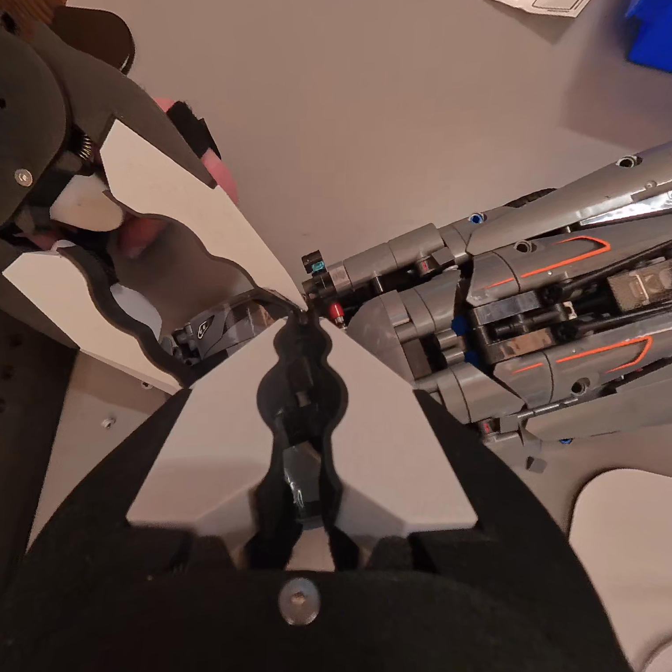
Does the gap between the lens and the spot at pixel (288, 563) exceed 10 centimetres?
Yep.
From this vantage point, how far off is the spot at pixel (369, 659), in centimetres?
4.2
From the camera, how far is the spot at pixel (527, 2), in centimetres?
25.0
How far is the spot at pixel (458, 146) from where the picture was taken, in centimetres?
24.4
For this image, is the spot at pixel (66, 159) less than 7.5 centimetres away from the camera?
Nope.
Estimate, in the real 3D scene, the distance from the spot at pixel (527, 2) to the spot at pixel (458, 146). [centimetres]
9.9
